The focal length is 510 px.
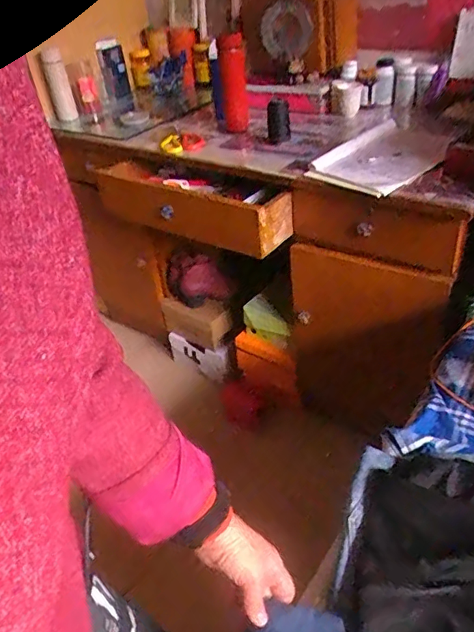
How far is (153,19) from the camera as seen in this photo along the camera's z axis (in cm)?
172.9

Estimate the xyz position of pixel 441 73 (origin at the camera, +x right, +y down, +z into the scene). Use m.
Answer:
(0.553, -0.656, 1.369)

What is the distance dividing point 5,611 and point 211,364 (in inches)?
57.76

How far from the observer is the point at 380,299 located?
1.094m

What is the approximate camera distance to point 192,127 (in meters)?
1.693

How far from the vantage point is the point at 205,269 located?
5.180 feet

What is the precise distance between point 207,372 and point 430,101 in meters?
1.012

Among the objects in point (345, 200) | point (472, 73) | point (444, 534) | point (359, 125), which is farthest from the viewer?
point (359, 125)

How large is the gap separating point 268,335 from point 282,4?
0.948 m

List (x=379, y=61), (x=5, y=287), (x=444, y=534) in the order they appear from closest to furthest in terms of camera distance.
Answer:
(x=5, y=287)
(x=444, y=534)
(x=379, y=61)

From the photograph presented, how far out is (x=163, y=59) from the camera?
1.748 meters

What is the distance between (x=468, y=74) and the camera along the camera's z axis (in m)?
1.230

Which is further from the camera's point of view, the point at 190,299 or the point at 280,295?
the point at 190,299

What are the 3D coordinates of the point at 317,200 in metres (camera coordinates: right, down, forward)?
(0.175, -0.251, 1.096)

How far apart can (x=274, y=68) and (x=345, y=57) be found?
240 mm

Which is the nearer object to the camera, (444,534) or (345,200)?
(444,534)

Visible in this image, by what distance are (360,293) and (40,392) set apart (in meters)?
1.030

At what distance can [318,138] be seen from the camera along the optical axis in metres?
1.321

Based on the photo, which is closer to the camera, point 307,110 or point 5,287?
point 5,287

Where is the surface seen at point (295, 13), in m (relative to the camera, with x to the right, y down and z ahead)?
(0.165, -0.856, 1.434)

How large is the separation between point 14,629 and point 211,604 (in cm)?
66.3

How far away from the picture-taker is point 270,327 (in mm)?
1410

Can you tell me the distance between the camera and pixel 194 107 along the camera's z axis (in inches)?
67.97
